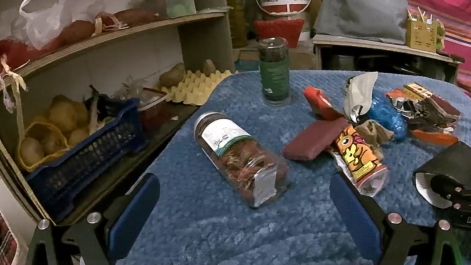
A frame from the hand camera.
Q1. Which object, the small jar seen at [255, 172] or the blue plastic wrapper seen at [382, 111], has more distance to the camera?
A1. blue plastic wrapper

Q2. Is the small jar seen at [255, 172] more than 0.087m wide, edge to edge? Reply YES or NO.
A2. NO

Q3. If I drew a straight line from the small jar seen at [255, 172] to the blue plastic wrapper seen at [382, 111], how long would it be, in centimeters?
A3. 22.5

